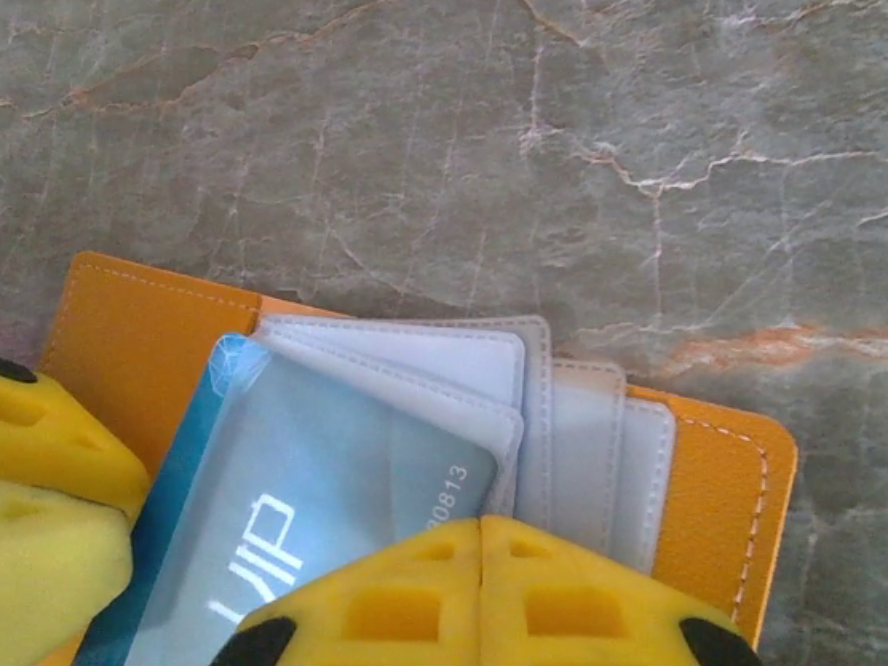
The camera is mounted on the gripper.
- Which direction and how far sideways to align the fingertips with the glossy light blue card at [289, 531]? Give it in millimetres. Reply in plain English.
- Compared with the fingertips, the glossy light blue card at [289, 531] sits off to the side by 32 millimetres to the left.
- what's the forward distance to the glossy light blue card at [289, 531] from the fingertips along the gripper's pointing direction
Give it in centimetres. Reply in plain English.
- The remaining forward travel before the fingers are even with the glossy light blue card at [289, 531] is 0.5 centimetres.
